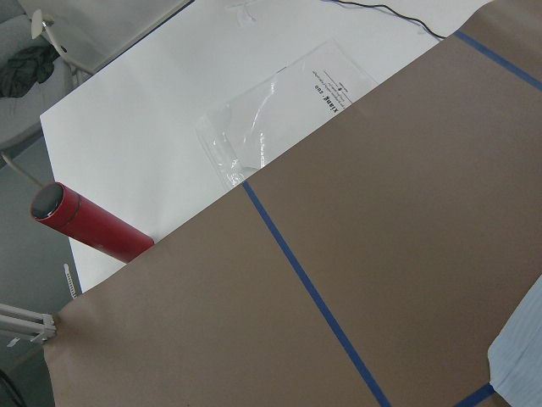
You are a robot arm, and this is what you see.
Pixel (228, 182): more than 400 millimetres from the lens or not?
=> yes
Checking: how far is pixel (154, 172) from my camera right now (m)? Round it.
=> roughly 0.84 metres
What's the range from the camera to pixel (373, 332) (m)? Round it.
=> roughly 0.46 metres
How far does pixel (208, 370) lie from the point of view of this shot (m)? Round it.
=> roughly 0.51 metres
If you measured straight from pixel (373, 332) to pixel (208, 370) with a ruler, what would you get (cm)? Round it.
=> roughly 22 centimetres
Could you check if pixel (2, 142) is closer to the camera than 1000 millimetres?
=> no
